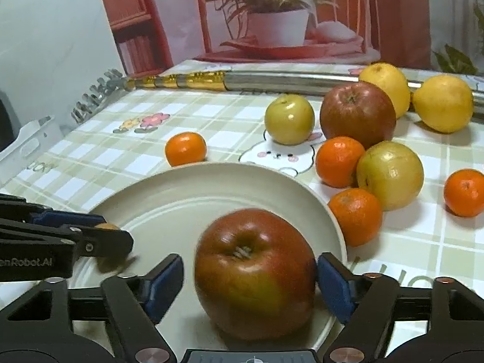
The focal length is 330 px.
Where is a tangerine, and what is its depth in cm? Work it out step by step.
Location: (358, 211)
Edges: (347, 189), (371, 240)
Apparent span = sqrt((371 - 347)^2 + (240 - 189)^2) = 56 px
Actual span ≈ 3.5 cm
Depth = focal length * actual span / apparent span = 330 * 3.5 / 56 = 20.6 cm
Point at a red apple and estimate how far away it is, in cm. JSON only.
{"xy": [254, 264], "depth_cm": 12.2}
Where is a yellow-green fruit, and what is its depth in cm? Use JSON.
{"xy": [443, 99], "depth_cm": 26.0}
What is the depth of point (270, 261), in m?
0.123
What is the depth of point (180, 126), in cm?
39.7
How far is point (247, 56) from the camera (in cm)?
77.2
